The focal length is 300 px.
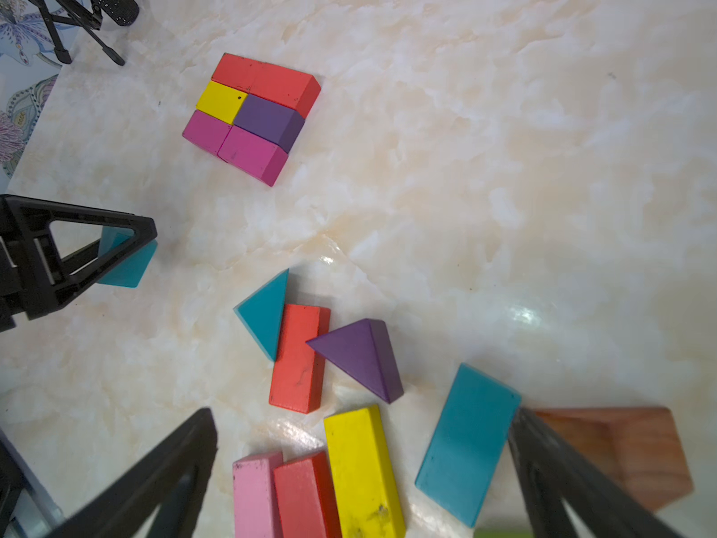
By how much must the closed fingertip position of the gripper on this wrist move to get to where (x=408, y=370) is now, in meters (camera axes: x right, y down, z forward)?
(0.028, 0.008, 0.081)

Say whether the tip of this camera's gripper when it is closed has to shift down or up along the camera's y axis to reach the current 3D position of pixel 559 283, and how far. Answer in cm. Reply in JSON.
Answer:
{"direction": "up", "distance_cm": 4.0}

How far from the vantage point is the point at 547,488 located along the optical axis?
0.264 ft

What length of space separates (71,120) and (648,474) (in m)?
0.654

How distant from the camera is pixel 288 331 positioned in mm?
197

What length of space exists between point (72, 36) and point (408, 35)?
583 millimetres

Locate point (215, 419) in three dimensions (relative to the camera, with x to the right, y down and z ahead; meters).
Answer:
(-0.104, 0.101, 0.223)

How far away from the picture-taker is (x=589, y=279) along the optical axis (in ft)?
0.500

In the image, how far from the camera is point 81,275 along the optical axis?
0.198m

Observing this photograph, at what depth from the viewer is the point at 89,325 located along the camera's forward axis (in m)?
0.305

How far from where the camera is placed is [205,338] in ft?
0.798

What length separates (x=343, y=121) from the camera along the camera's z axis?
0.234m

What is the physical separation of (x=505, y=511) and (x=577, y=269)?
0.385ft

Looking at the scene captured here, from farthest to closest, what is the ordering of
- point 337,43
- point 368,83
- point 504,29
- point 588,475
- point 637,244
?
point 337,43 → point 368,83 → point 504,29 → point 637,244 → point 588,475

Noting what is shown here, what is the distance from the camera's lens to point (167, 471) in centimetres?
7.0

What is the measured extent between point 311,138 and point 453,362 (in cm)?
18.9

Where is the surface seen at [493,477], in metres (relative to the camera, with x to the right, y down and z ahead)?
(0.067, 0.096, 0.153)

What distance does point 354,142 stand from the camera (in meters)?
0.225

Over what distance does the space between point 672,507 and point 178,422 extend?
290mm

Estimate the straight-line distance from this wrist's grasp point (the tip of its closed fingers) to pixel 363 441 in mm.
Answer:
77

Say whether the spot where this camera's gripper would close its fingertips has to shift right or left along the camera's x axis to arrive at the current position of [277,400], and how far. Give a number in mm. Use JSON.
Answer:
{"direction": "left", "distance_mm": 52}

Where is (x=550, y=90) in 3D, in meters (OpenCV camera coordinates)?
(0.117, -0.101, 0.177)

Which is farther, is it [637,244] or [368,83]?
[368,83]

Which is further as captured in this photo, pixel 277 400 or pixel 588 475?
pixel 277 400

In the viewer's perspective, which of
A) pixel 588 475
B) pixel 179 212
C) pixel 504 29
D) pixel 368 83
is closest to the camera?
pixel 588 475

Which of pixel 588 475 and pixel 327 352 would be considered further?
pixel 327 352

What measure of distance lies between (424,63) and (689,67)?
14.7 centimetres
